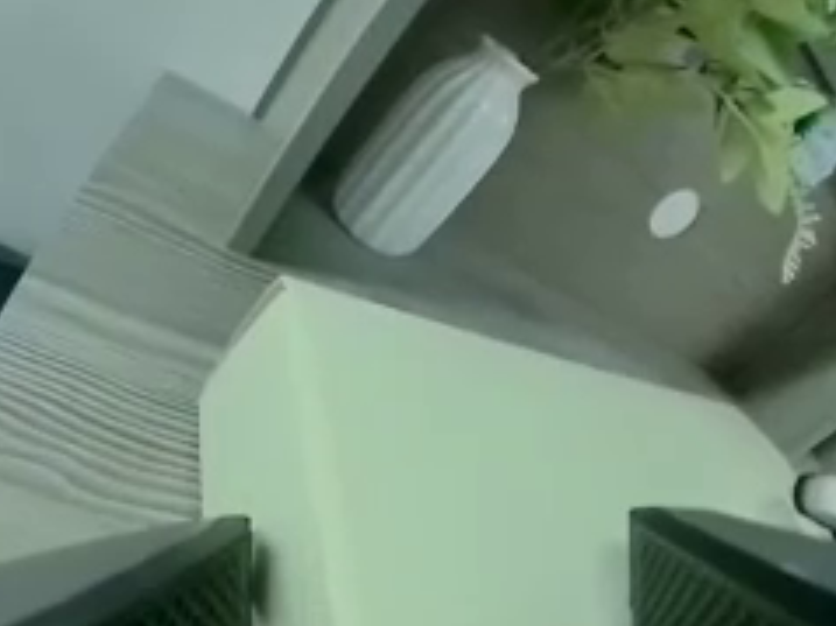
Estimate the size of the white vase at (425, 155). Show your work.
Physical span ≈ 12.6 cm
Opposite edges: (357, 239), (511, 53)
Span in the image = √((511 - 357)² + (239 - 53)²) = 241 px
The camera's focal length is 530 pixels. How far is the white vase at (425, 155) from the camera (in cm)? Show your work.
Distance = focal length × physical span / span in the image = 530 × 12.6 / 241 = 27.7 cm
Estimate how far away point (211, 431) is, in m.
0.141
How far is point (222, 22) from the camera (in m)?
0.270
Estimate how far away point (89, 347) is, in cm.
14.4
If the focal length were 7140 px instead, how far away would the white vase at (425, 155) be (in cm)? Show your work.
Distance = focal length × physical span / span in the image = 7140 × 12.6 / 241 = 373.3 cm
